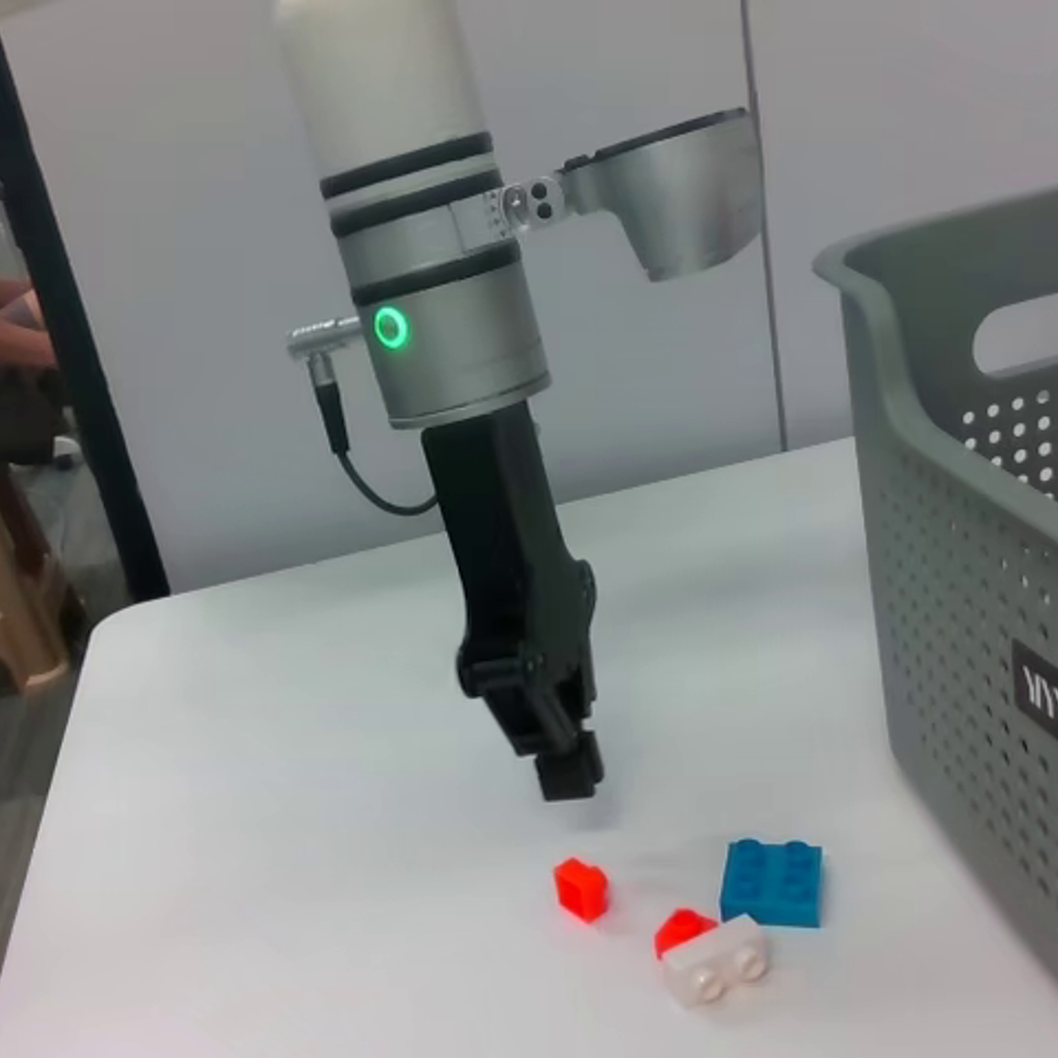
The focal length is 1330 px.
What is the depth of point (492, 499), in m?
0.41
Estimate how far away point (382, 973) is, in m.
0.46
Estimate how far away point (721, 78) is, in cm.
72.9
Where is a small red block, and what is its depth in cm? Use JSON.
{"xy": [583, 891], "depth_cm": 45.2}
